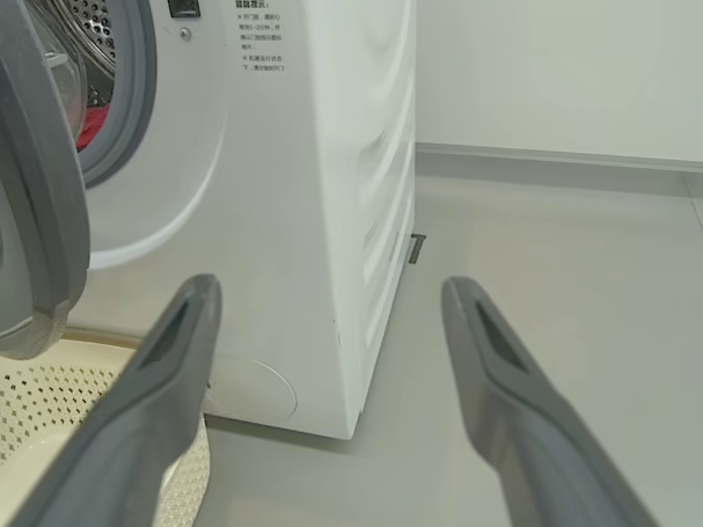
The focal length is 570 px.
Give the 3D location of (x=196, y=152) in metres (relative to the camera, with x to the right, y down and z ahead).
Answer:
(-0.120, -0.086, 0.435)

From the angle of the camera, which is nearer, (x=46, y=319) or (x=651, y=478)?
(x=46, y=319)

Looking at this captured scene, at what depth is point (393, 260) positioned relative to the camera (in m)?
0.735

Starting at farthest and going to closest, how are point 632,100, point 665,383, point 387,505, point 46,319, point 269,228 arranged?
point 632,100, point 665,383, point 387,505, point 269,228, point 46,319

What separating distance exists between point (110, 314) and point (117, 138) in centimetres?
18.7

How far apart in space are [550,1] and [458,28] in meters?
0.133

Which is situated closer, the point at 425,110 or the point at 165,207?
the point at 165,207

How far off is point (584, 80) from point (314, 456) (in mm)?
688

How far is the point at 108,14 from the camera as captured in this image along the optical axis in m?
0.418

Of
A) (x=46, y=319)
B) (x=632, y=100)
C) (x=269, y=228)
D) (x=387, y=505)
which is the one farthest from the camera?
(x=632, y=100)

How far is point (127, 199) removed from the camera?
0.478 metres

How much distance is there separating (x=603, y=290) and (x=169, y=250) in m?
0.578

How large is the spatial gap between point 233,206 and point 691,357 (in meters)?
0.548

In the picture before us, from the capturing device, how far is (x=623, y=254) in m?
0.846

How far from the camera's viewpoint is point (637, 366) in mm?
659

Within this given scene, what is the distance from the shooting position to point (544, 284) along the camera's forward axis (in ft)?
2.615

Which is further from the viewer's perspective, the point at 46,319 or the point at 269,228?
the point at 269,228

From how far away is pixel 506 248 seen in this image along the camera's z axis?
877 mm

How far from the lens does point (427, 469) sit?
0.561 meters

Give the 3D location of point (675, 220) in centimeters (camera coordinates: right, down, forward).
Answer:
(49.8, -6.5, 91.0)

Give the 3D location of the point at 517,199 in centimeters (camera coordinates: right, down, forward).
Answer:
(28.0, -10.7, 99.5)

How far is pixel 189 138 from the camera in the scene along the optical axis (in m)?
0.432

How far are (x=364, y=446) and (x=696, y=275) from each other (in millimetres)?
523
